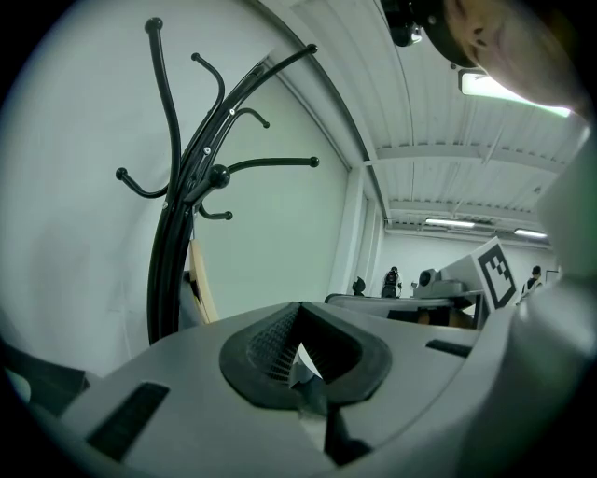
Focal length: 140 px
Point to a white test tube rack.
I can't tell, because I don't see any white test tube rack.
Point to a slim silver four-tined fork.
I'd need a view that shows the slim silver four-tined fork, and this one doesn't.
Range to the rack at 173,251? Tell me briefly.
Estimated at 6.5in.
